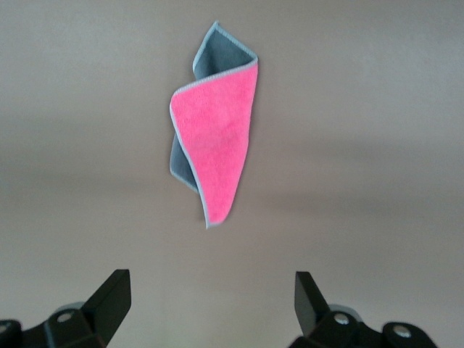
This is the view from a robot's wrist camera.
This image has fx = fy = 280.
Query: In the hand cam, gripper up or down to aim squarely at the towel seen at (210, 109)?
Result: It's up.
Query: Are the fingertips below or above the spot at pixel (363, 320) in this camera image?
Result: In the camera image, the fingertips are above the spot at pixel (363, 320).
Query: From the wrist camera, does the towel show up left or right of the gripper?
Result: It's left for the towel.
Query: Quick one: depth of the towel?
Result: Its depth is about 0.422 meters.
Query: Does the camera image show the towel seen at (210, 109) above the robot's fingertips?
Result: Yes.
